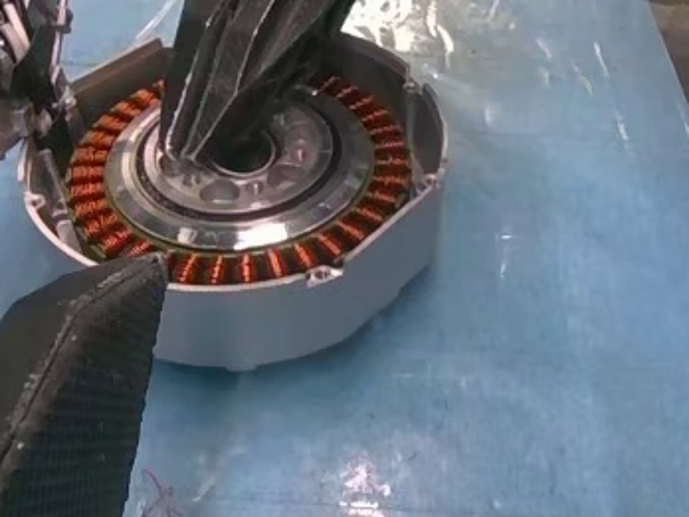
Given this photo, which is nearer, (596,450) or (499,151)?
(596,450)

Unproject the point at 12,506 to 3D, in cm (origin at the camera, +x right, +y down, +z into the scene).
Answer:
(-2.7, 2.0, 6.4)

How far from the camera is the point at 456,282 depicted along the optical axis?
18.3 centimetres

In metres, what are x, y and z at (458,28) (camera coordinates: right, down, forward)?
(0.040, -0.081, 0.267)

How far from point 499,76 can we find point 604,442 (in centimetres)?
13.3

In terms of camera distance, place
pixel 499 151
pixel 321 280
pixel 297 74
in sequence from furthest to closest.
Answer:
1. pixel 499 151
2. pixel 297 74
3. pixel 321 280

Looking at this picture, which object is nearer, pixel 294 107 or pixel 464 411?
pixel 464 411

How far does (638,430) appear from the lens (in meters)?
0.154

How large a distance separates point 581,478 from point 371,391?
0.043 metres

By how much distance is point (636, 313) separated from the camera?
0.175m

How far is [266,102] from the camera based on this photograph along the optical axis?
16.3 centimetres

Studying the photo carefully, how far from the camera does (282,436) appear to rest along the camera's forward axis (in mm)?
152

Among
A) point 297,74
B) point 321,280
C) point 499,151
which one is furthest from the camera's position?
point 499,151

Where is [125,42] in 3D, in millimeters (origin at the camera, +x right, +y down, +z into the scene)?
(-74, -74, 259)

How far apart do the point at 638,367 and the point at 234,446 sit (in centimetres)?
8.5

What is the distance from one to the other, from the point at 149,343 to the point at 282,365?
67 millimetres

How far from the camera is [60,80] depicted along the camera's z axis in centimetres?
17.4

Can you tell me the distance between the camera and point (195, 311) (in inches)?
5.80

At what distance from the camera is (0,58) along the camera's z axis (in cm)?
15.7

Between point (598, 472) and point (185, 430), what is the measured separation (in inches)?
3.11

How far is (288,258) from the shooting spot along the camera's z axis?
0.510 feet

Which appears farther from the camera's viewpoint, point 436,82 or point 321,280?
point 436,82

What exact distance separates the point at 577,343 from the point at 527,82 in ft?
0.346
